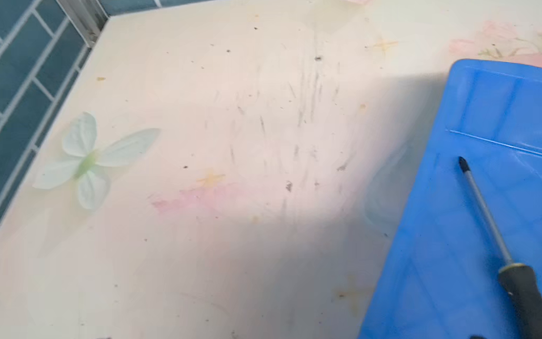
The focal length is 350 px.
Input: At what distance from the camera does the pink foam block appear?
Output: can't see any pink foam block
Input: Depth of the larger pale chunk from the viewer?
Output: not in frame
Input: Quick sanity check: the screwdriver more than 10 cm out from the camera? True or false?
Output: true
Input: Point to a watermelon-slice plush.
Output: no watermelon-slice plush in view
